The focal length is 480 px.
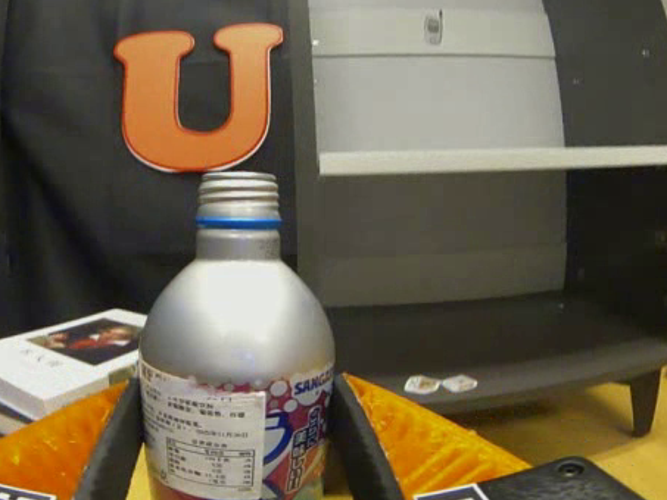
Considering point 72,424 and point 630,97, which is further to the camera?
point 630,97

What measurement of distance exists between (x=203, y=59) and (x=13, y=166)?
0.423m

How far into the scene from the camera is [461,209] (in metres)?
0.559

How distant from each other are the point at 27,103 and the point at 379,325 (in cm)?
74.0

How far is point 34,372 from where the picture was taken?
358 mm

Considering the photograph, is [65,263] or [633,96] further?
[65,263]

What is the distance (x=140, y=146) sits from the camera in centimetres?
70.8

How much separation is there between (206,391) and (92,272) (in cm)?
75.0

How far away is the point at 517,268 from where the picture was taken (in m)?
0.581

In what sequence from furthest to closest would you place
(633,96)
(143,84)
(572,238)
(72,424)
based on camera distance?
(143,84)
(572,238)
(633,96)
(72,424)

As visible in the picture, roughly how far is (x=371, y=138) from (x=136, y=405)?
485 mm

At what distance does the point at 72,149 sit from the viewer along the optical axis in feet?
2.322

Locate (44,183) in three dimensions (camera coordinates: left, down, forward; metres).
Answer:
(0.510, -0.121, 0.714)

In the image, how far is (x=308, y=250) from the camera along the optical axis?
0.319 metres

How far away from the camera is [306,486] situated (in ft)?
0.442

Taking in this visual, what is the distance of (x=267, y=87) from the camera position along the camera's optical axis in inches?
27.31

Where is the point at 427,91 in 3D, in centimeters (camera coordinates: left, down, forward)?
(-12.3, -21.5, 54.4)
